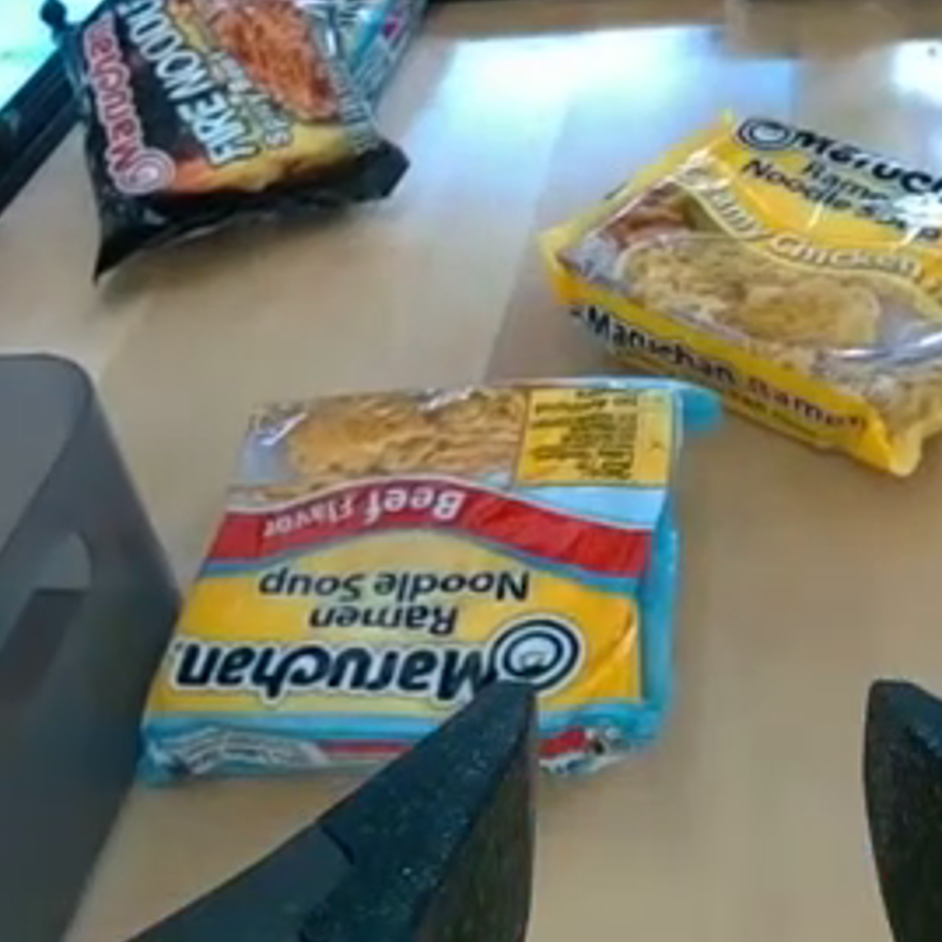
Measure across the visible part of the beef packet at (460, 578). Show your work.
Actual size: about 12.3 cm
Edges: (189, 585), (676, 573)
Apparent size = sqrt((676 - 189)^2 + (585 - 573)^2) = 487 px
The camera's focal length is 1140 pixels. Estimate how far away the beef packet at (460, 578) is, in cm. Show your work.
Depth = focal length * actual size / apparent size = 1140 * 12.3 / 487 = 28.8 cm
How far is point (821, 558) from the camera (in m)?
0.303
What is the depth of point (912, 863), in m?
0.091
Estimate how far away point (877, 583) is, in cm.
29.6
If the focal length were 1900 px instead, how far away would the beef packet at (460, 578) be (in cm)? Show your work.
Depth = focal length * actual size / apparent size = 1900 * 12.3 / 487 = 48.0 cm
